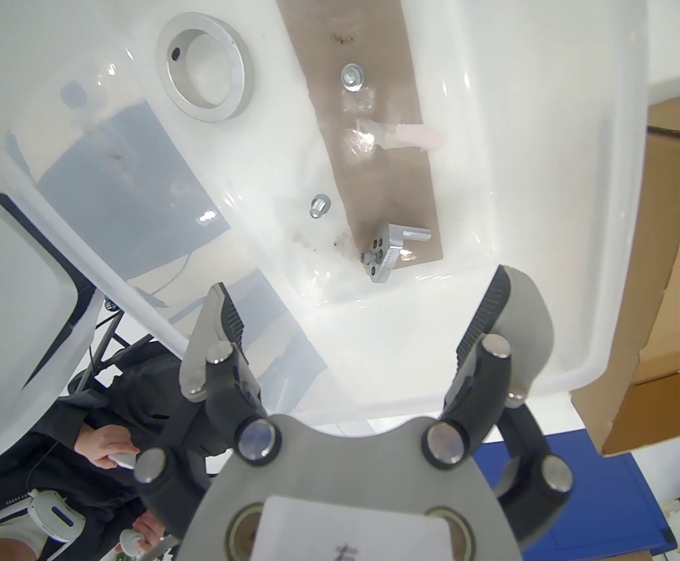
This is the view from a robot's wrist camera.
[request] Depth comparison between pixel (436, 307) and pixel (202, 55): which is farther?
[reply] pixel (436, 307)
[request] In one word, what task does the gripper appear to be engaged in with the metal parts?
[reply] Picking
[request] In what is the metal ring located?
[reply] In the white plastic bin.
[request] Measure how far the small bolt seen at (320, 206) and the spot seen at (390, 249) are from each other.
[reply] approximately 55 mm
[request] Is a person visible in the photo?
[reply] Yes, at the lower left.
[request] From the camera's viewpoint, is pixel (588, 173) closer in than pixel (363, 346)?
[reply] yep
